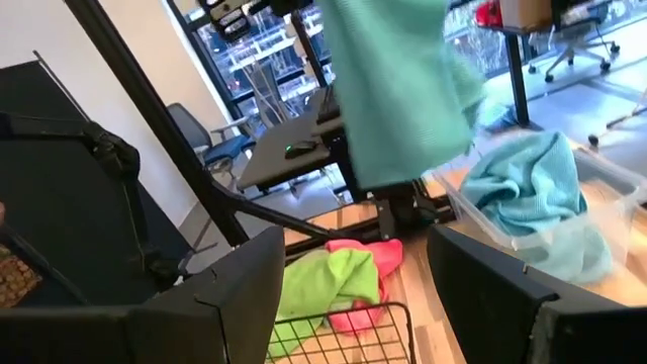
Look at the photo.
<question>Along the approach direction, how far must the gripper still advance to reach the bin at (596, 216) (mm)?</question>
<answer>Something like 243 mm.</answer>
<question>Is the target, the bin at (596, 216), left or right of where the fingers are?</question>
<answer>My answer: right.</answer>
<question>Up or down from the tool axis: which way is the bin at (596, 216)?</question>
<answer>Move down.</answer>
